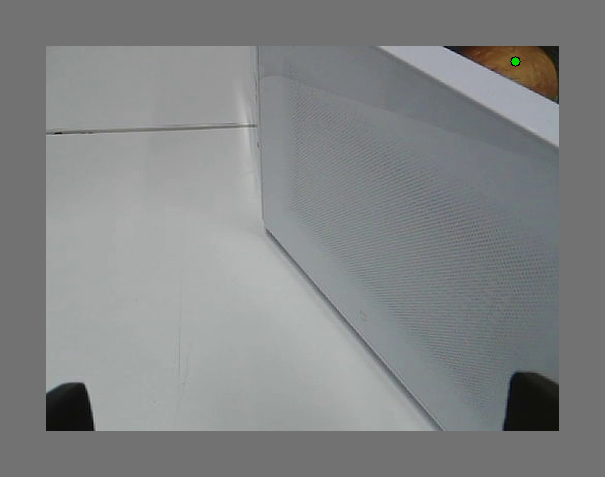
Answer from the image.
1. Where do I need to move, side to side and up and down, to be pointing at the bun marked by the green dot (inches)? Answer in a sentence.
Lining the jaws up with the bun marked by the green dot requires a translation of 7.5 inches right and 3.3 inches up.
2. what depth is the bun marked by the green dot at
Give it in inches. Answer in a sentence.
The distance from the camera to the bun marked by the green dot comes out to 17.2 inches.
